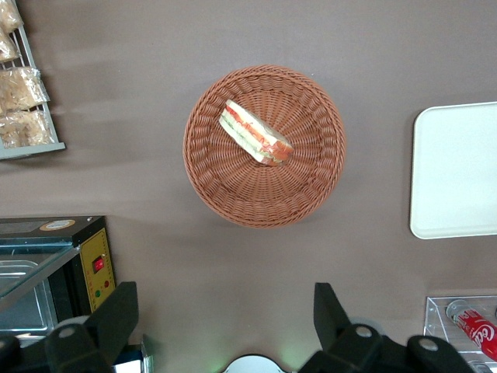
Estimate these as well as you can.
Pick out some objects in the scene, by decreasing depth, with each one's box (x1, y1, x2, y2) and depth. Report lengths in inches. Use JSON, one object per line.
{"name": "brown wicker basket", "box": [183, 65, 346, 228], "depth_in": 23.7}
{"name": "white rectangular tray", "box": [410, 102, 497, 239], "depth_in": 23.5}
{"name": "red coca-cola bottle", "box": [446, 300, 497, 361], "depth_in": 22.5}
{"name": "plastic bread bag", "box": [7, 110, 54, 146], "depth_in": 21.8}
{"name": "wrapped sandwich", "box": [0, 110, 54, 148], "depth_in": 21.7}
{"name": "gray metal rack", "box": [0, 26, 65, 160], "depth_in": 21.6}
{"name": "plastic bread bag", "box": [0, 117, 26, 148], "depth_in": 21.1}
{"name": "plastic bread bag", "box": [0, 67, 49, 112], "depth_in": 21.1}
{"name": "black toaster oven", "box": [0, 216, 116, 346], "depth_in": 18.8}
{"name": "plastic bread bag", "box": [219, 99, 294, 166], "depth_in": 18.4}

